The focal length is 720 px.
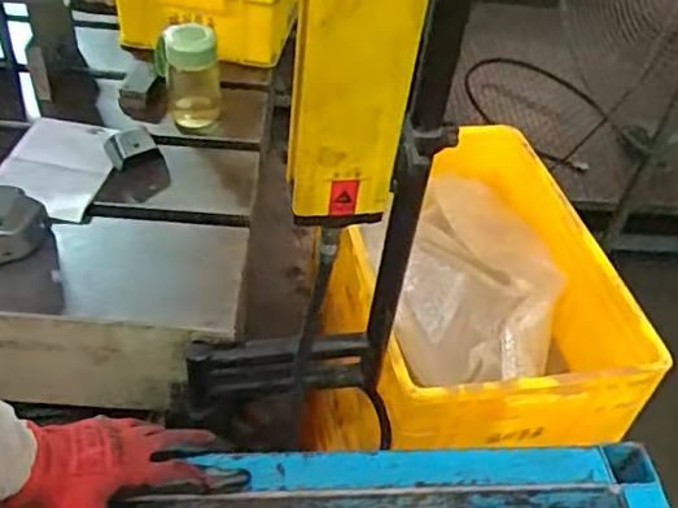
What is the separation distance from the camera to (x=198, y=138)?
3.239ft

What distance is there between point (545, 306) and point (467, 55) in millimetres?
1934

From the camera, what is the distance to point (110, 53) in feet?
3.72

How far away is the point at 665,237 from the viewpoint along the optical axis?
2.50m

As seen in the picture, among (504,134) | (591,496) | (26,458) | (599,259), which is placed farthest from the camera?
(504,134)

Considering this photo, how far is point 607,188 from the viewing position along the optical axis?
223.2 cm

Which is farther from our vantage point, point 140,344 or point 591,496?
point 140,344

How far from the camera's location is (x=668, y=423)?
2.30 metres

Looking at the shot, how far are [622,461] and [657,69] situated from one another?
4.550 ft

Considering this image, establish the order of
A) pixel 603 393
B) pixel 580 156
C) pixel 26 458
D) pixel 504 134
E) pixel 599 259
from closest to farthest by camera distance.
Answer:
pixel 26 458, pixel 603 393, pixel 599 259, pixel 504 134, pixel 580 156

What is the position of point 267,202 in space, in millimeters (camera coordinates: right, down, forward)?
(-208, -149, 2099)

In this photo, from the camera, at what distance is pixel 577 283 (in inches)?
40.99

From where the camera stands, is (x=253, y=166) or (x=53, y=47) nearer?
(x=253, y=166)

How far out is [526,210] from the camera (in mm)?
1105

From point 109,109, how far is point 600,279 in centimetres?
73.4

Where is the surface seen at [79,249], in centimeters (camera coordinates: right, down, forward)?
(-29.1, -0.5, 79.8)

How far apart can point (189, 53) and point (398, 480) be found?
1.976 ft

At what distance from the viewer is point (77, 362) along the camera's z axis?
778 mm

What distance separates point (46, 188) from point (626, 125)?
5.243ft

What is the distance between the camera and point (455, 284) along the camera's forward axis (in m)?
1.00

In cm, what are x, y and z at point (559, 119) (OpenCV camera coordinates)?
(84.7, -51.6, 282.1)

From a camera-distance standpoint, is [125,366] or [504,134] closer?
[125,366]

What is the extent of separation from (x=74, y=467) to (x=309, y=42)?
1.123ft
